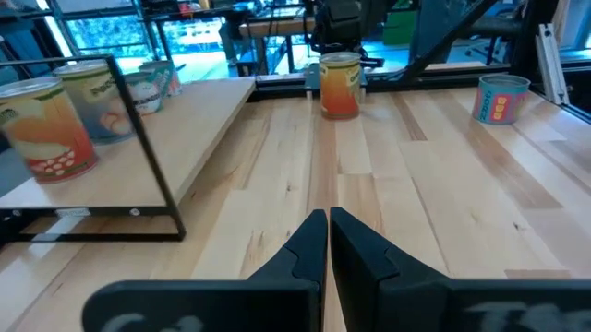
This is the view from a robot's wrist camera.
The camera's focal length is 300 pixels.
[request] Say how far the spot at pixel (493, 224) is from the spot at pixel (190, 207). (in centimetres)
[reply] 31.9 cm
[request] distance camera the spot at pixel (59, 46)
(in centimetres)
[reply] 360.3 cm
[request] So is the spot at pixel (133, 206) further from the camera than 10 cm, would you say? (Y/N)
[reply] Y
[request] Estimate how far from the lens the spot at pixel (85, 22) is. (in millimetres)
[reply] 3751 mm
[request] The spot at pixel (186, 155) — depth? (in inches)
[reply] 14.2 in
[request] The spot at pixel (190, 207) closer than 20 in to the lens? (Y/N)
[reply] Y
